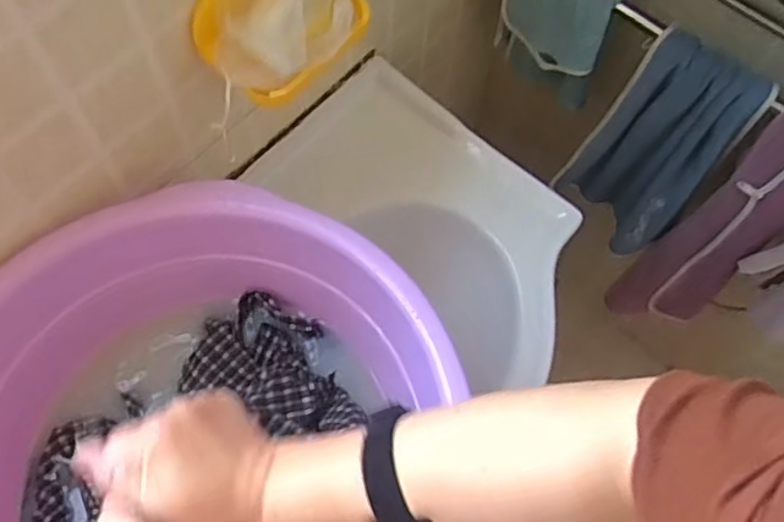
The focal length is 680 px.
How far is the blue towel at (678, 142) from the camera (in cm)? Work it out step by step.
Edge pixels: (747, 68), (611, 249)
Actual span: about 28.8 cm
Span in pixels = sqrt((747 - 611)^2 + (249 - 68)^2) = 226 px
Depth = focal length * actual span / span in pixels = 680 * 28.8 / 226 = 86.7 cm
